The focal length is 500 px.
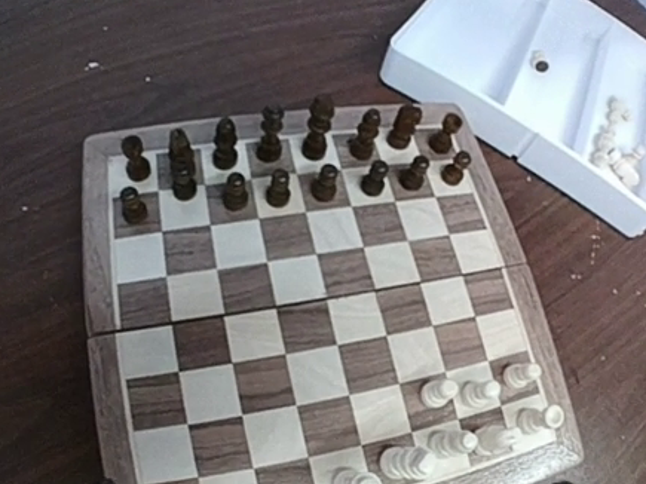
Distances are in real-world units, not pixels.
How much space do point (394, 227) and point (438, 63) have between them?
199 millimetres

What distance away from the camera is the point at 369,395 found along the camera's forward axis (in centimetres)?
27.5

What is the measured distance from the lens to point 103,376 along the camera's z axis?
0.837 feet

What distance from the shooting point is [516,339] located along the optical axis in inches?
11.96

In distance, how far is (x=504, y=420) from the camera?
0.280 m

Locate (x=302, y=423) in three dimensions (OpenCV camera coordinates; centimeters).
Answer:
(-1.2, 10.0, 26.3)

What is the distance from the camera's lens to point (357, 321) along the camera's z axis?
293mm

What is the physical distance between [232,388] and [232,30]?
31.1 centimetres

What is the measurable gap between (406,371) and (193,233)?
0.153 meters

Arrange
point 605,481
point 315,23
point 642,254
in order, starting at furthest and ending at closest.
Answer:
point 315,23, point 642,254, point 605,481

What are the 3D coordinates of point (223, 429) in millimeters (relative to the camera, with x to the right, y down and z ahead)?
(-54, 102, 255)

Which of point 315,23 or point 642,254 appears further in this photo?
point 315,23

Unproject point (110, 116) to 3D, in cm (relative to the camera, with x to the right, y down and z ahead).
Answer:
(-16.6, -9.9, 35.9)

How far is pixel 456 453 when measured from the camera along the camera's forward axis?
0.844 feet

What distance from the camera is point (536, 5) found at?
0.515 metres

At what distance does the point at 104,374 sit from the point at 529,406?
0.257m

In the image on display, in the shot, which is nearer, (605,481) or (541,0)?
(605,481)

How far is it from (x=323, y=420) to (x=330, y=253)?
10.2 cm

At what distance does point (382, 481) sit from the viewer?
0.256m

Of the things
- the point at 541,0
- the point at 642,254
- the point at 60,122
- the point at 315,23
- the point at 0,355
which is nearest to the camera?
the point at 0,355

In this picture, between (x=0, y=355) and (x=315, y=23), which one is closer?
(x=0, y=355)

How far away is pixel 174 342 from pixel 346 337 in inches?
3.92

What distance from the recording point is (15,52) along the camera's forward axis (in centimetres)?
37.6
